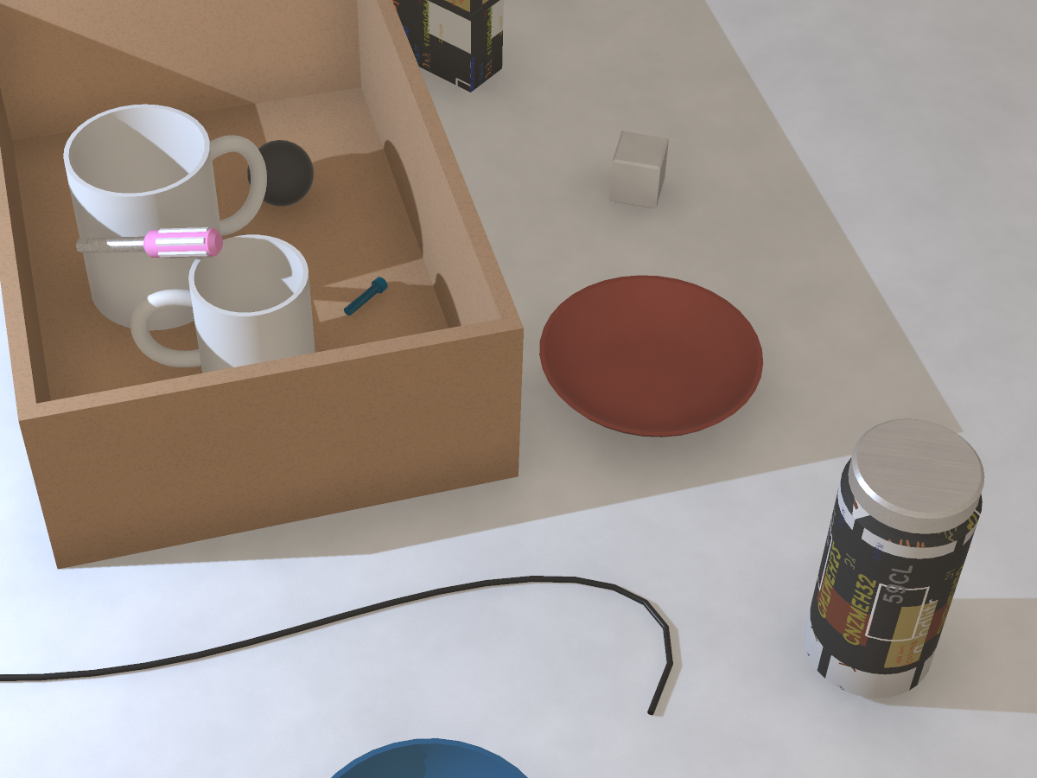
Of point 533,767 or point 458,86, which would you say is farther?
point 458,86

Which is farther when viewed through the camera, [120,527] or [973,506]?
[120,527]

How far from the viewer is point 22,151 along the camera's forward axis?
122.1cm

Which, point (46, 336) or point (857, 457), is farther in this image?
point (46, 336)

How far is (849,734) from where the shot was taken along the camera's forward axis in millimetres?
927

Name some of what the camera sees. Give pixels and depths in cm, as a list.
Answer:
- bolt [366,295]: 112.5 cm
- bowl [651,355]: 110.3 cm

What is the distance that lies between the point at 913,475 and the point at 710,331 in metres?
0.278

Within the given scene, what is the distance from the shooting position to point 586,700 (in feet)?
3.075

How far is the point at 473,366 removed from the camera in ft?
3.158

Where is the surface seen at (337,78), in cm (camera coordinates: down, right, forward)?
(-21.6, -12.6, 126.6)

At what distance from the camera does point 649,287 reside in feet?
3.672

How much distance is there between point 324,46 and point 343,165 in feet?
0.294

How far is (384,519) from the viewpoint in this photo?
1016mm

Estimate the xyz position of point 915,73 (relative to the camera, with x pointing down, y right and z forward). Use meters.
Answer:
(-0.227, 0.286, 1.309)

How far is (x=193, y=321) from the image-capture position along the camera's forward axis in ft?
3.658

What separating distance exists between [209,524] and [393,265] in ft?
0.778

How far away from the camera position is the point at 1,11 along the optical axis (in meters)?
1.156

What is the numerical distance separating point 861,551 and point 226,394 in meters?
0.326
